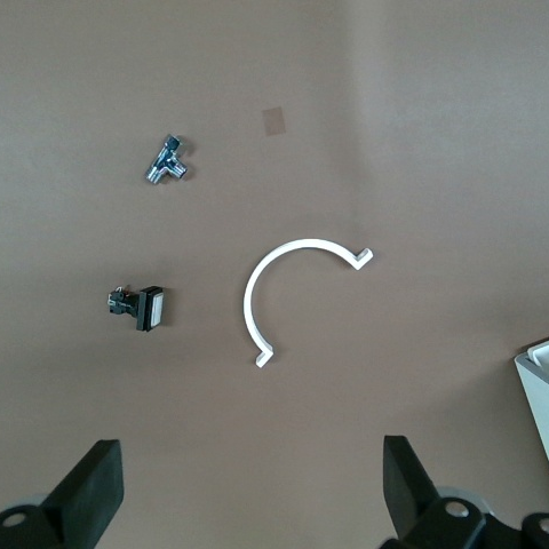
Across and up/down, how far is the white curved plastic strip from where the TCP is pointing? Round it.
right 10 cm, then up 5 cm
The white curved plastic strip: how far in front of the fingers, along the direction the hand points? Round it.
38 cm
